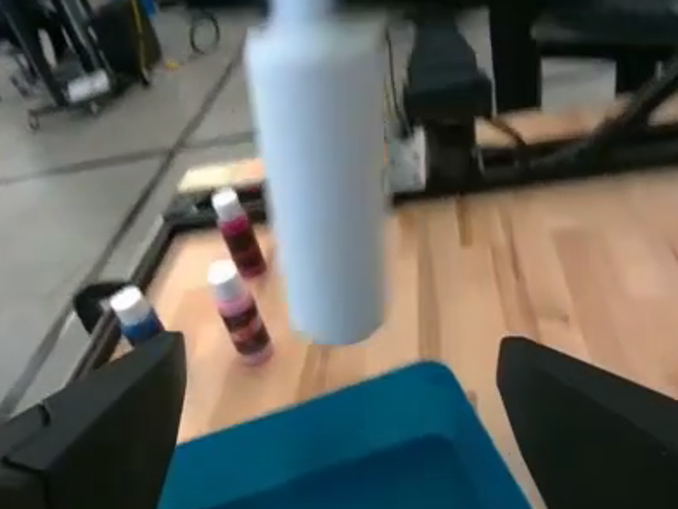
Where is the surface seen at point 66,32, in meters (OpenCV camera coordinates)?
(-2.086, -1.703, 4.115)

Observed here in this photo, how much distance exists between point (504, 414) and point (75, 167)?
352.5 centimetres

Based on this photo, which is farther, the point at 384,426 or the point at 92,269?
the point at 92,269

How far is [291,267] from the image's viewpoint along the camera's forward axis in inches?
9.62

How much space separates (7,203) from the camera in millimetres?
3164

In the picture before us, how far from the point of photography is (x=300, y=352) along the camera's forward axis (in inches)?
20.37

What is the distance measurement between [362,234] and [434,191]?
0.449 metres

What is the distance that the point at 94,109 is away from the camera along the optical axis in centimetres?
415.5

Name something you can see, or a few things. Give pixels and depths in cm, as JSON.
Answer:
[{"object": "white bottle", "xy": [320, 142], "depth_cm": 20.4}, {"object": "tray", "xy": [339, 470], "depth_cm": 41.4}]

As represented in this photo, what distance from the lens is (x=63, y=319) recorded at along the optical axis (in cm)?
217.8

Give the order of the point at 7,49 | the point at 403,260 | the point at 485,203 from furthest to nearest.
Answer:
the point at 7,49, the point at 485,203, the point at 403,260

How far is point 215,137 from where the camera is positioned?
10.690 ft

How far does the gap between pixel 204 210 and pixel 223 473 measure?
42.0 centimetres

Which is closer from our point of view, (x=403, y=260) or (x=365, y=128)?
(x=365, y=128)

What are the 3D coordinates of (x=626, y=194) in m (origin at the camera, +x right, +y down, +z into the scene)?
(0.294, -0.061, 0.599)

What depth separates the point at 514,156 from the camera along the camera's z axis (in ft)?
2.185

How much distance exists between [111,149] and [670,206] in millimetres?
3445

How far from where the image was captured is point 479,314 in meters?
0.510
